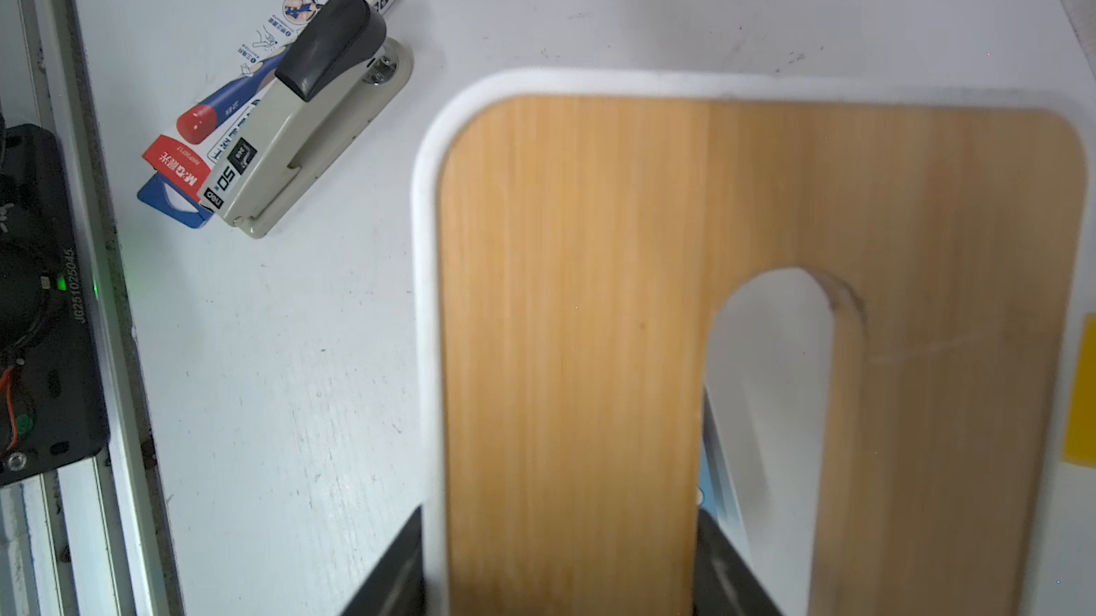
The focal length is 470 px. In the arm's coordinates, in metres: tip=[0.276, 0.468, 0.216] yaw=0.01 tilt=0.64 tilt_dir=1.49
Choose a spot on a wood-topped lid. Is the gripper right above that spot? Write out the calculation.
Wood-topped lid: pixel (603, 283)
Spot straight below the gripper: (555, 532)
Gap right in the image: about 0.004 m
Gap up in the image: about 0.043 m
Image right, in the arm's axes = (cos(yaw), sin(yaw)) = (cos(0.01), sin(0.01)) = (1.000, 0.010)
Image up, in the arm's axes = (-sin(yaw), cos(yaw)) = (-0.010, 1.000)
Move = gap right * image right + gap up * image up = 0.004 * (1.000, 0.010) + 0.043 * (-0.010, 1.000) = (0.004, 0.043) m
Goal = tip + move = (0.276, 0.468) + (0.004, 0.043) = (0.280, 0.511) m
Length of the move = sqrt(0.004^2 + 0.043^2) = 0.043 m
Lined up (within 0.02 m)? 0.043 >= 0.02, so no
